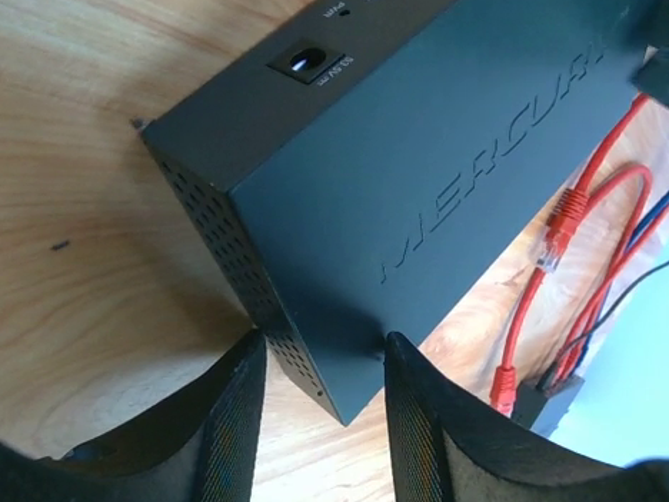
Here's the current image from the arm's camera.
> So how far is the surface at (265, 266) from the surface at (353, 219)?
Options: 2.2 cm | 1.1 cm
2.2 cm
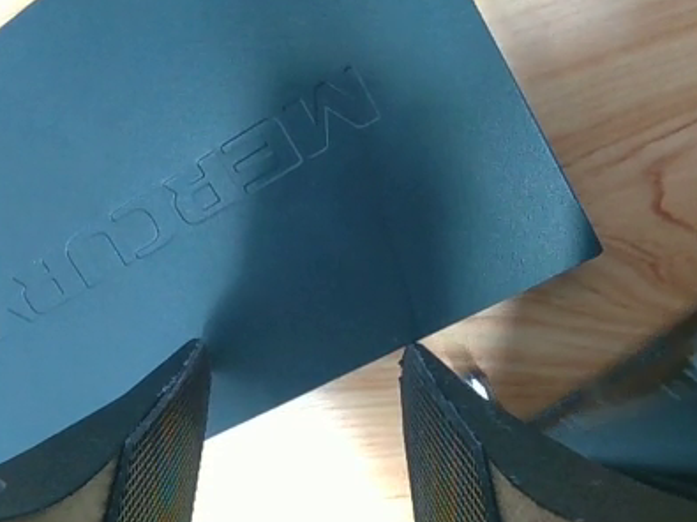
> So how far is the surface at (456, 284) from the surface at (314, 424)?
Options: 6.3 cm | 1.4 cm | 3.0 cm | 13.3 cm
6.3 cm
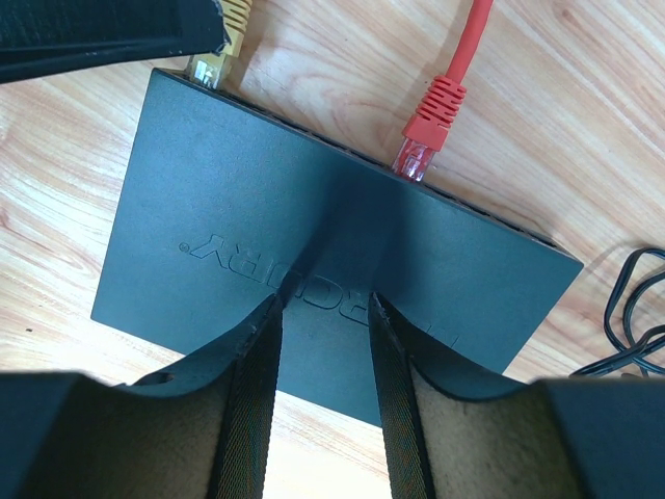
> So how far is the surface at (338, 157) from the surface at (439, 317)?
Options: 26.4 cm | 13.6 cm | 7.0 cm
7.0 cm
